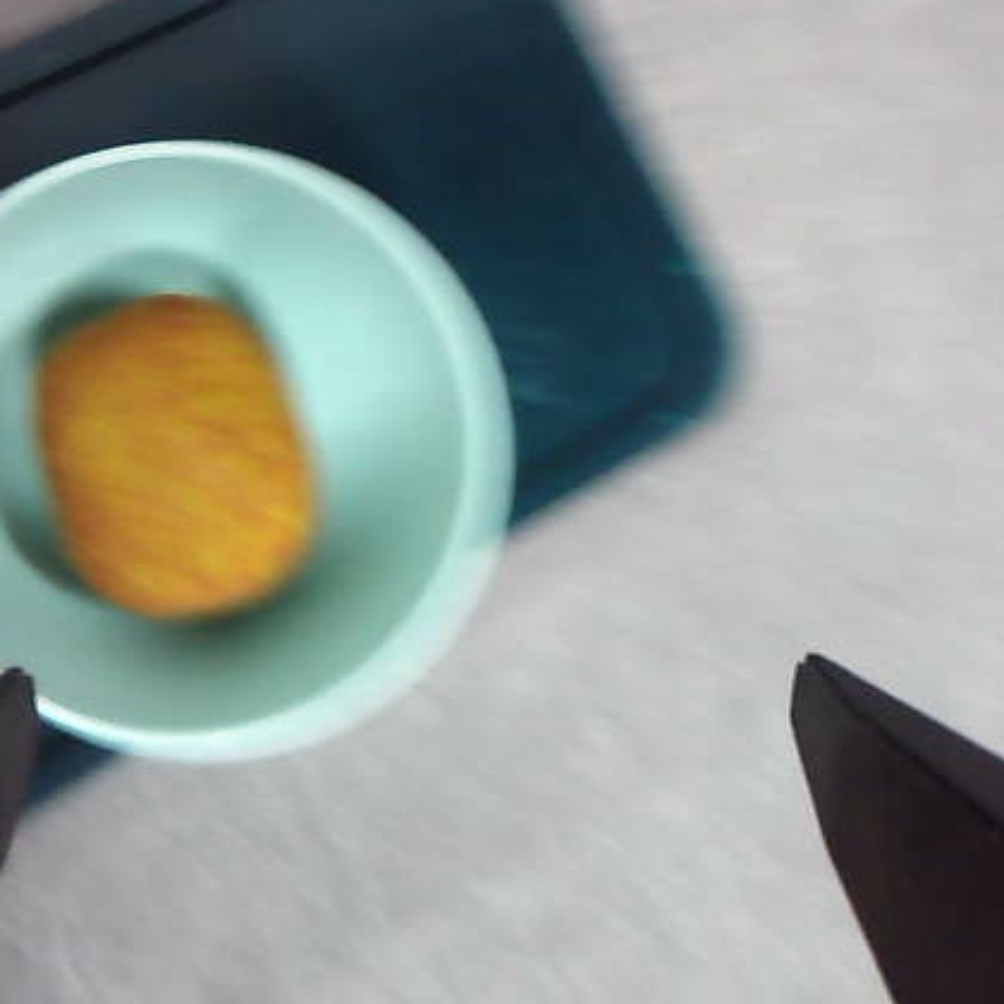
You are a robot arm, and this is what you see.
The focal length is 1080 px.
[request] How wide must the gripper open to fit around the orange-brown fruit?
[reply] Around 2.1 inches
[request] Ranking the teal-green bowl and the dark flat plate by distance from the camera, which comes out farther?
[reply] The dark flat plate
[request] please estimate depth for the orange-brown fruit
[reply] Around 8.9 inches
